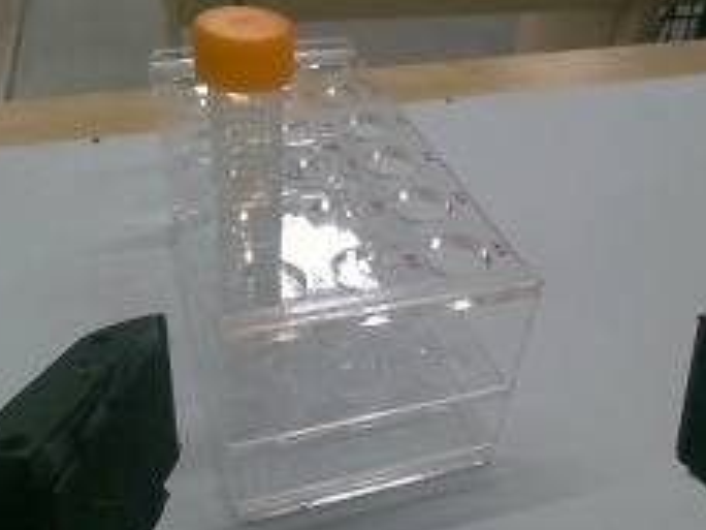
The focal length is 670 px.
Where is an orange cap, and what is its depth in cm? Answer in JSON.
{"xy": [243, 35], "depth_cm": 13.4}
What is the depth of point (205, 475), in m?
0.20
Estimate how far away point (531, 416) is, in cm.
22.5
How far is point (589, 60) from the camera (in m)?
0.51
